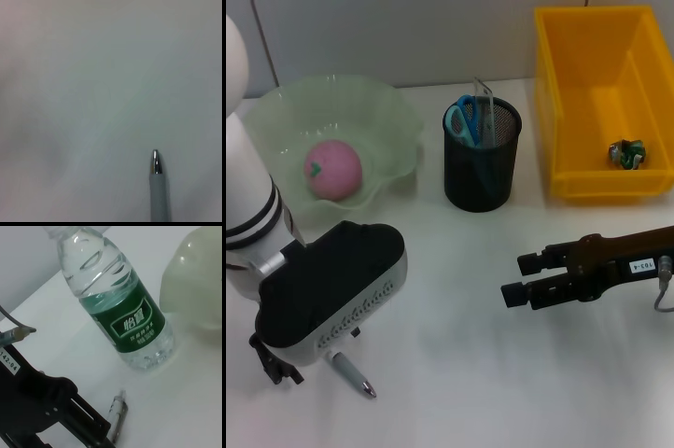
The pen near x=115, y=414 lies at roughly 40 centimetres from the camera.
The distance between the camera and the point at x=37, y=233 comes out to 80 centimetres.
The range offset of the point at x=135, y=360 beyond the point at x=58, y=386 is 11 centimetres.
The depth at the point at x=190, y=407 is 37 centimetres.
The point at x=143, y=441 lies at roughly 37 centimetres from the camera.
